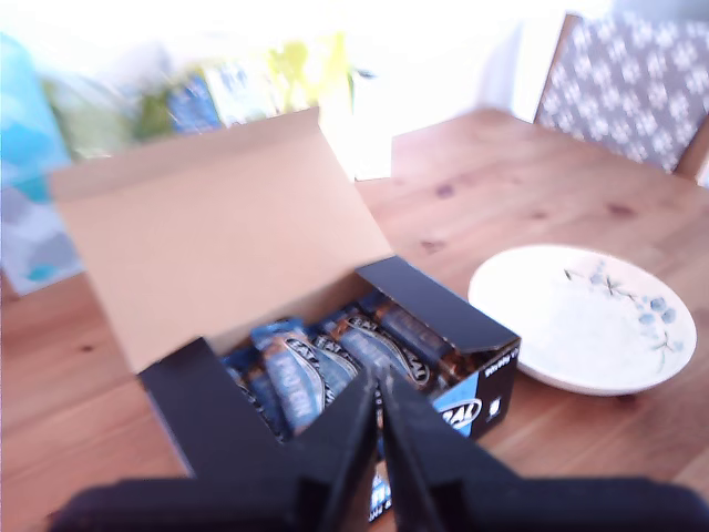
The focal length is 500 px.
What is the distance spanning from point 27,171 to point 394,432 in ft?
1.778

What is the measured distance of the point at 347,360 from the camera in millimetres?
327

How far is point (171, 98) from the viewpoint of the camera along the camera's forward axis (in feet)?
1.858

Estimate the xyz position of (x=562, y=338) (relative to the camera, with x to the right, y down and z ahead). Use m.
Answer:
(0.175, 0.058, 0.439)

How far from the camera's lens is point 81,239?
351 millimetres

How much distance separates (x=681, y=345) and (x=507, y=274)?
0.523ft

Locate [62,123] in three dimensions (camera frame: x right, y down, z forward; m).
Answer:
(-0.318, -0.158, 0.535)

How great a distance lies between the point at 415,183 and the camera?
68.0cm

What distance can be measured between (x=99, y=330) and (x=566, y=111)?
821 mm

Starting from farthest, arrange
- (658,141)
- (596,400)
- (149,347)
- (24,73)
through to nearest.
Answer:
(658,141) → (24,73) → (596,400) → (149,347)

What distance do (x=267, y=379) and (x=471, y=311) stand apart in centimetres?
14.7

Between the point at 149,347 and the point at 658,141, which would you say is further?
the point at 658,141

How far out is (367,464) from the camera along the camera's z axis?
10.7 cm

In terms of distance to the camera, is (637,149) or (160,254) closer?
(160,254)

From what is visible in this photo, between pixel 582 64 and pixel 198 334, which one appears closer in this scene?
pixel 198 334

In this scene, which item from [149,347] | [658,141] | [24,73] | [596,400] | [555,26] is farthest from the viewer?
[555,26]

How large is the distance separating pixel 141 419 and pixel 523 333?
32.5 cm

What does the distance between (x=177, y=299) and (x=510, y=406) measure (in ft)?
0.878

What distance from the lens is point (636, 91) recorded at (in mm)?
802

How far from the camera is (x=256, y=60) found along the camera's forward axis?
1.827ft

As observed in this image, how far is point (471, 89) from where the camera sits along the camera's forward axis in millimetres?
926

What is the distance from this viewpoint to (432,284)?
37.8 cm

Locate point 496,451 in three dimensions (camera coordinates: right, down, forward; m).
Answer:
(0.099, 0.131, 0.369)
